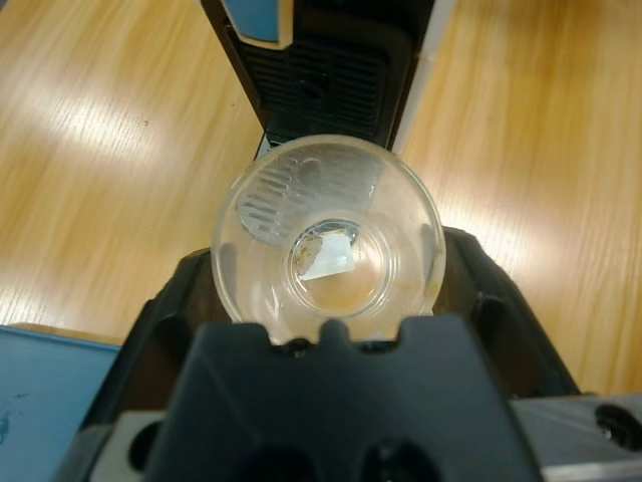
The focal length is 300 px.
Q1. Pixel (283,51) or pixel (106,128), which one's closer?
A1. pixel (283,51)

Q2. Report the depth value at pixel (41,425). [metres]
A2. 0.197 metres

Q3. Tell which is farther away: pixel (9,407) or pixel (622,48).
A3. pixel (622,48)

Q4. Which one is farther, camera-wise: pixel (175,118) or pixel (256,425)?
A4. pixel (175,118)

